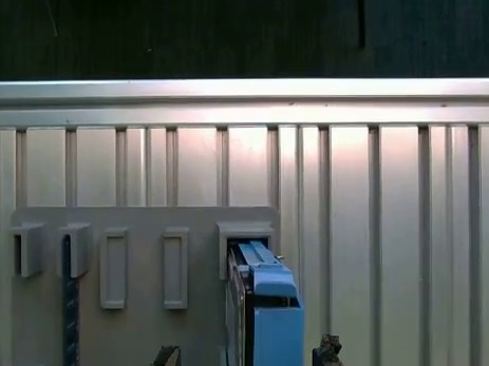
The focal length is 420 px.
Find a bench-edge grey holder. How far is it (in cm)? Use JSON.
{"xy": [26, 235], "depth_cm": 29.7}
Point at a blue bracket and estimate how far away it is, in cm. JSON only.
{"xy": [278, 304], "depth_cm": 17.2}
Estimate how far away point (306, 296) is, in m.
0.326
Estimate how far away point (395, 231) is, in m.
0.328
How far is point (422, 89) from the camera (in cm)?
32.7
